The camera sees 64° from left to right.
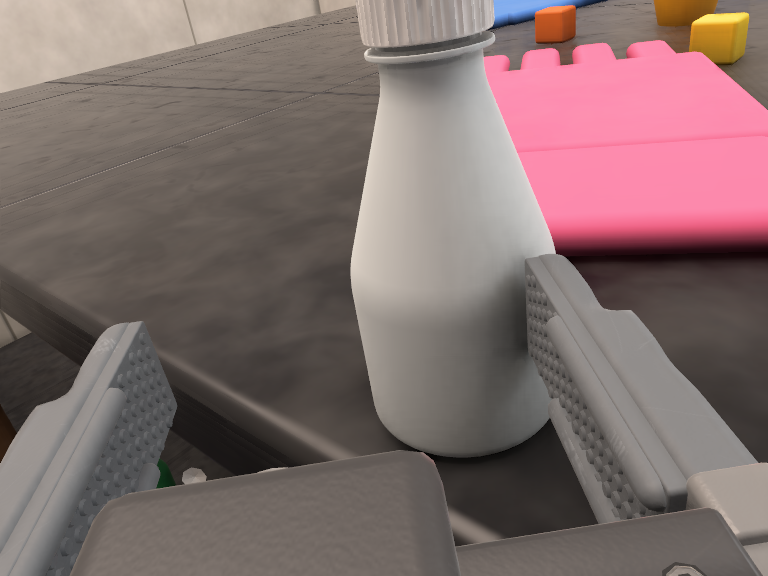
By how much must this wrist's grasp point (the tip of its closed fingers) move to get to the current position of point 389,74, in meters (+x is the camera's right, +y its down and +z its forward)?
(0.012, -0.063, -0.012)

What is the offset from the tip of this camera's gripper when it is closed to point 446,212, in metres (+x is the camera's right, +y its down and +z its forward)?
(0.026, -0.030, -0.010)

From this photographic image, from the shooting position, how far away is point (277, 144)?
1.718 ft

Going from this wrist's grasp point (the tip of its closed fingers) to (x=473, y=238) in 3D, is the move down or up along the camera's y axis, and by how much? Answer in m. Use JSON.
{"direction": "up", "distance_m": 0.024}

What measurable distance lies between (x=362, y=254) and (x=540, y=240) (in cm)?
4.7

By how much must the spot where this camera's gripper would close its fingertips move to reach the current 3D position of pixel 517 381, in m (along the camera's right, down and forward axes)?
(0.047, 0.013, 0.009)

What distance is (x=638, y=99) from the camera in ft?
1.324

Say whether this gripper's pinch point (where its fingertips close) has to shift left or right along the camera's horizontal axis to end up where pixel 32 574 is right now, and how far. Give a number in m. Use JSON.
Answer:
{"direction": "left", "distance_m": 0.042}

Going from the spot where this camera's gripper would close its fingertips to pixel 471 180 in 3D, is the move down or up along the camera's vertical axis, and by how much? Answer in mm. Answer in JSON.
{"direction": "up", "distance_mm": 38}

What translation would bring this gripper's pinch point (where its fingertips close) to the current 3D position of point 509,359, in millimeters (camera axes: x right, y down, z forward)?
(44, 7, 4)

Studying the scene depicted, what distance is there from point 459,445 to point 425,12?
4.46 inches

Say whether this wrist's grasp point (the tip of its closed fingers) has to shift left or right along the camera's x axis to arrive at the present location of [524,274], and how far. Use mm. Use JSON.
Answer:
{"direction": "right", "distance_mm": 46}

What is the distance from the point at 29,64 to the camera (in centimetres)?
193.2

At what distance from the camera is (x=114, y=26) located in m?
2.097

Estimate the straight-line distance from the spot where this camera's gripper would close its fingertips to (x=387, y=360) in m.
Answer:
0.019

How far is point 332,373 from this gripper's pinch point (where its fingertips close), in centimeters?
7.2

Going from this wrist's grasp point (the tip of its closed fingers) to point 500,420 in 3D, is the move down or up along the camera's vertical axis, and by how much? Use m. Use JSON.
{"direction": "down", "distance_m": 0.025}

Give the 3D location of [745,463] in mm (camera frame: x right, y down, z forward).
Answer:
(51, 25, 86)

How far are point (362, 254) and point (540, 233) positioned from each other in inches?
1.87

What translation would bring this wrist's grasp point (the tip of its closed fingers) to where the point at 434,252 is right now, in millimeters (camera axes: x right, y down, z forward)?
(23, -21, -8)
